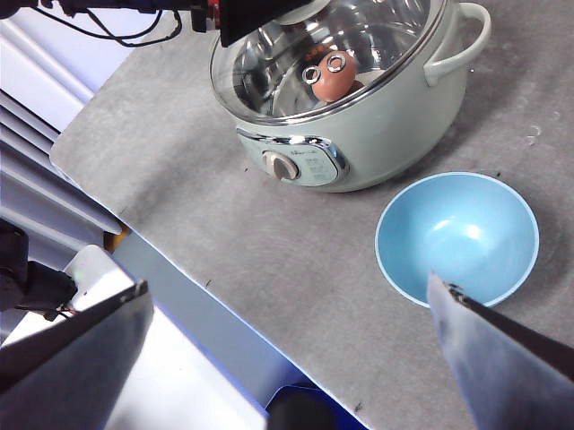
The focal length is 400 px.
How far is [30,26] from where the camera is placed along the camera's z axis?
1.175 m

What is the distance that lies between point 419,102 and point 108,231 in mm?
1621

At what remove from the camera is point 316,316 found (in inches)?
15.55

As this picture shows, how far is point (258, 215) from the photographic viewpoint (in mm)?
487

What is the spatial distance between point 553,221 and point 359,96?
0.198 meters

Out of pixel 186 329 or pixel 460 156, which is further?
pixel 186 329

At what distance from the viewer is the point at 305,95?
0.494m

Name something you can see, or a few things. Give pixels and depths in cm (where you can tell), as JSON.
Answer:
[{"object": "glass", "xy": [332, 49]}, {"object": "egg", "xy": [334, 78], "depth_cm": 42.2}, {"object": "control panel", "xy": [291, 161], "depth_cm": 38.0}, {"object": "steamer", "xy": [359, 134], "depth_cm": 34.8}]

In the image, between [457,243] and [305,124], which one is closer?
[305,124]

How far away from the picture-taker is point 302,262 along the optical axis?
1.410ft

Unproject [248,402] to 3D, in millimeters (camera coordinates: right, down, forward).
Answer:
(-44, 183, 392)

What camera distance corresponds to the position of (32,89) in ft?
4.162

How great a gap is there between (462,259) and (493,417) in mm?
273

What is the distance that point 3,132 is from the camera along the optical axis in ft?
4.191

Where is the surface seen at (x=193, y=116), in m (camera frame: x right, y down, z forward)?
(-0.159, -0.153, 0.640)

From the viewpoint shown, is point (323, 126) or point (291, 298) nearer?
point (323, 126)

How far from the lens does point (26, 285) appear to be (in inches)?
19.29

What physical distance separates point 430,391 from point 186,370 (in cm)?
25.4
